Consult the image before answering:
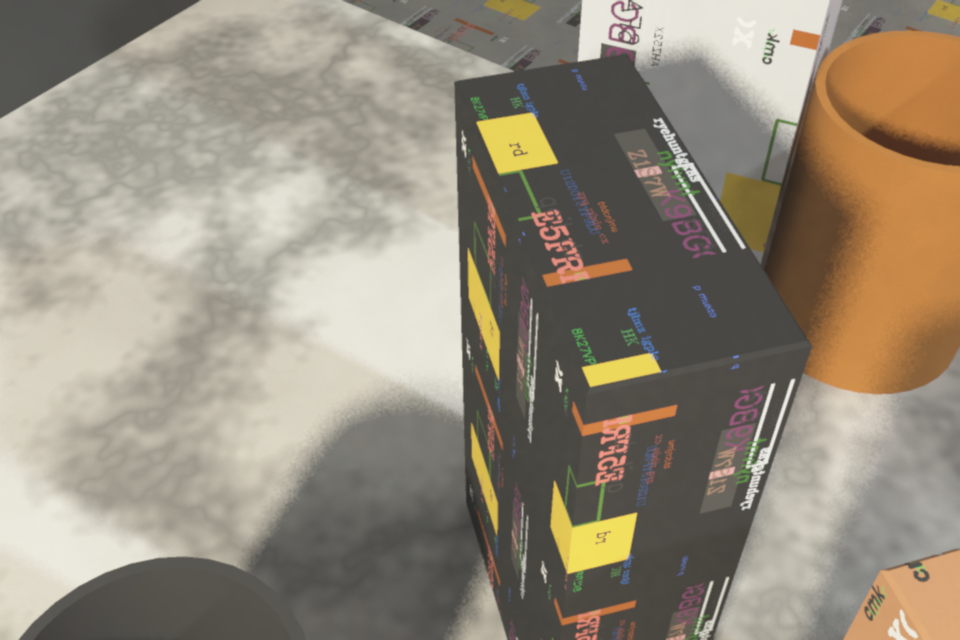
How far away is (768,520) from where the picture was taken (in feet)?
1.137

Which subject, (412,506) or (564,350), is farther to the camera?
(412,506)

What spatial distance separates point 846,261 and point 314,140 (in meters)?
0.246

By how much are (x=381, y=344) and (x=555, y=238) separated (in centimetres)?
21.2

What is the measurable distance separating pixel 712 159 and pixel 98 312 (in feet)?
0.779

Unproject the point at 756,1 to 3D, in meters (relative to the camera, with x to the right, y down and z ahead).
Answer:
(0.080, -0.092, 0.307)

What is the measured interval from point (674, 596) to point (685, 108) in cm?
16.9

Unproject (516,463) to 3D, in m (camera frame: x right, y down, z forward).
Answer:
(0.008, 0.033, 0.246)

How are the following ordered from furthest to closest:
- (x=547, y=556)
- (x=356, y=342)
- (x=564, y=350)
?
(x=356, y=342)
(x=547, y=556)
(x=564, y=350)

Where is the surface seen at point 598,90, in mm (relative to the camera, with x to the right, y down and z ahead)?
(25, -49, 226)

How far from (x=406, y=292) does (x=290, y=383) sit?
61 mm

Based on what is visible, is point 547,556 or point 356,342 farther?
point 356,342

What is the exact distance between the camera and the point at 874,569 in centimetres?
33.4

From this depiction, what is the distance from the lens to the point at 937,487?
35.5 centimetres

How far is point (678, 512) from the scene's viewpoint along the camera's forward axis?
20.7cm

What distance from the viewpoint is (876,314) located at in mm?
354

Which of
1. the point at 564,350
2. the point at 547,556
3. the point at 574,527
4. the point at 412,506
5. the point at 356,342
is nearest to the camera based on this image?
the point at 564,350

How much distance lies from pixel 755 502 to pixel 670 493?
2.2 cm

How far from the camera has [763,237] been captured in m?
0.365

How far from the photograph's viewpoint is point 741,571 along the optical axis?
1.096 ft

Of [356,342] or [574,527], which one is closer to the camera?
[574,527]

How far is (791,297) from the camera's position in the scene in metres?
0.375

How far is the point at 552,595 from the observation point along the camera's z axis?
0.234m
